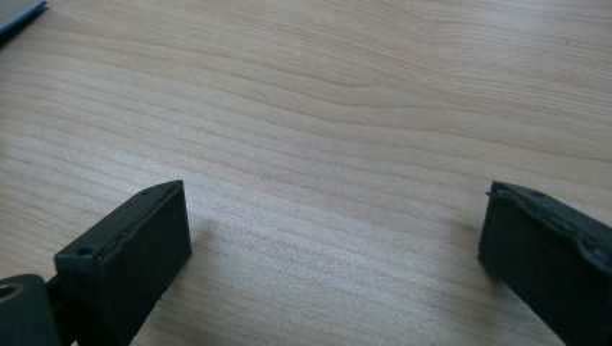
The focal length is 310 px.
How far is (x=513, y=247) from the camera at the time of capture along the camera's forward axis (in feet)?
0.25

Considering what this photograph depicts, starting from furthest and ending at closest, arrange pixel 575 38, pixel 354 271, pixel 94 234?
1. pixel 575 38
2. pixel 354 271
3. pixel 94 234

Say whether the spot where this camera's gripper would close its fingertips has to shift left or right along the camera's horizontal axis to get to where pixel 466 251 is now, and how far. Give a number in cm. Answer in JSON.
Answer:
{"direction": "right", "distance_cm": 4.2}

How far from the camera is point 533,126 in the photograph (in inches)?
4.64

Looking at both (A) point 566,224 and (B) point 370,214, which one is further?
(B) point 370,214

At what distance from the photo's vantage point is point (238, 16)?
0.15m

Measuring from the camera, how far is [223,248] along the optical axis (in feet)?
0.32

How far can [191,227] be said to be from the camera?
0.334 ft

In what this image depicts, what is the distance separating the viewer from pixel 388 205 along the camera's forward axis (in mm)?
104

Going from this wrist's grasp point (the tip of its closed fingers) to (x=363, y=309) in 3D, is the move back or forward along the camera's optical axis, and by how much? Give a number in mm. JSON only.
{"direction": "back", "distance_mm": 22}

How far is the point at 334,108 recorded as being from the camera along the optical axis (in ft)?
0.40

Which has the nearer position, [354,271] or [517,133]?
[354,271]

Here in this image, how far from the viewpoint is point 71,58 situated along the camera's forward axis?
0.448 ft

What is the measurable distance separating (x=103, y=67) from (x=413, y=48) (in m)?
0.14

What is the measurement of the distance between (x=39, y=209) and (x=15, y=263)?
0.058ft

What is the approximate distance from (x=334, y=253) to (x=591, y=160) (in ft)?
0.32

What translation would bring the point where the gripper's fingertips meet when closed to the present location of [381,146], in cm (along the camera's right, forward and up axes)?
(1.9, 0.2, 1.8)

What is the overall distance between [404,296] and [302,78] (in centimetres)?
9.0

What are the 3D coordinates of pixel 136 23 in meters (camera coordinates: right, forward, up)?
(-0.079, 0.146, 0.071)

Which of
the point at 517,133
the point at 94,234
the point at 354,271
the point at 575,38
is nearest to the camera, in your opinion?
the point at 94,234

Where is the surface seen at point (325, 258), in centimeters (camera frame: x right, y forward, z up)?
(0.6, 9.7, -2.6)

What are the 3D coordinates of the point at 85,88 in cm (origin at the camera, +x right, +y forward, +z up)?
(-9.1, 12.9, 3.5)

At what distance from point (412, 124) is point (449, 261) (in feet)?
0.17

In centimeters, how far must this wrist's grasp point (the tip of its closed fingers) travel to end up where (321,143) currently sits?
2.0

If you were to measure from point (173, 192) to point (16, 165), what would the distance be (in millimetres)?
80

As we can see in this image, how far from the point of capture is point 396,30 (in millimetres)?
142

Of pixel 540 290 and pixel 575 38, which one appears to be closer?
pixel 540 290
